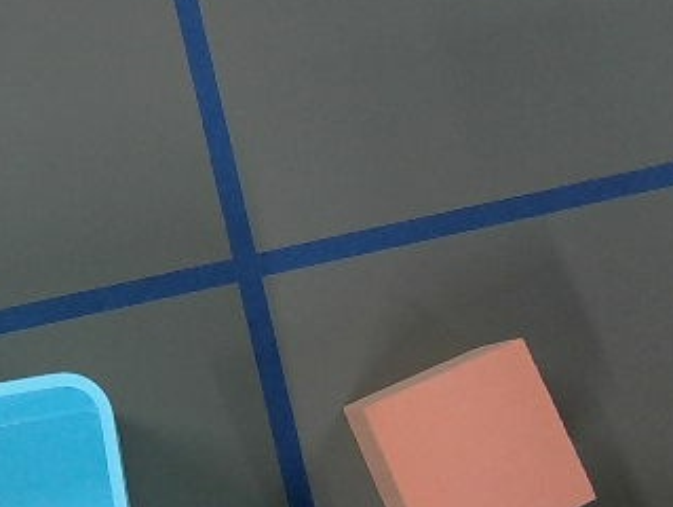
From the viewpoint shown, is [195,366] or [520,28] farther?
[520,28]

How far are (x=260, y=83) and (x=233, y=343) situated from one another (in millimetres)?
112

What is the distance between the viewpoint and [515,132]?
1.415 feet

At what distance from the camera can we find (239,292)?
40.7cm

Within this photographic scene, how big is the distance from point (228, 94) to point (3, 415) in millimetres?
163

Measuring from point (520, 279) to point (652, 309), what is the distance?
5.7 centimetres

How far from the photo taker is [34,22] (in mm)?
412

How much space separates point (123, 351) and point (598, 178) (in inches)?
8.44

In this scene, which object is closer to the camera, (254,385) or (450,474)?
(450,474)

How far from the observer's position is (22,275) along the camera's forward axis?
39.7 centimetres

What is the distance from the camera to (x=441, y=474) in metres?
0.350

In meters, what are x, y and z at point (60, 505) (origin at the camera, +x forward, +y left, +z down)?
(0.384, 0.110, 0.101)

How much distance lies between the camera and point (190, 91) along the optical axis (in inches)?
16.39

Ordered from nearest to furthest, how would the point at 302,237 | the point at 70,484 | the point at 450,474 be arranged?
1. the point at 450,474
2. the point at 70,484
3. the point at 302,237

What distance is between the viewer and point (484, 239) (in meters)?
0.423

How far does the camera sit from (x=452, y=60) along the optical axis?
17.03 inches

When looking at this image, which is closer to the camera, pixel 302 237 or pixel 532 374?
pixel 532 374

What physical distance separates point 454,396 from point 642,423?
0.354ft

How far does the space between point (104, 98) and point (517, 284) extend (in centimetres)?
19.2

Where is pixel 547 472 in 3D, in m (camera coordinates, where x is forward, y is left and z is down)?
(0.355, -0.073, 0.077)

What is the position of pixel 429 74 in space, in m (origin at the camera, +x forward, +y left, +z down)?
(0.430, -0.040, -0.077)

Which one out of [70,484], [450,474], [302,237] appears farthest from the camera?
[302,237]

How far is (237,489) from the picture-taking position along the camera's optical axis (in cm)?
39.6
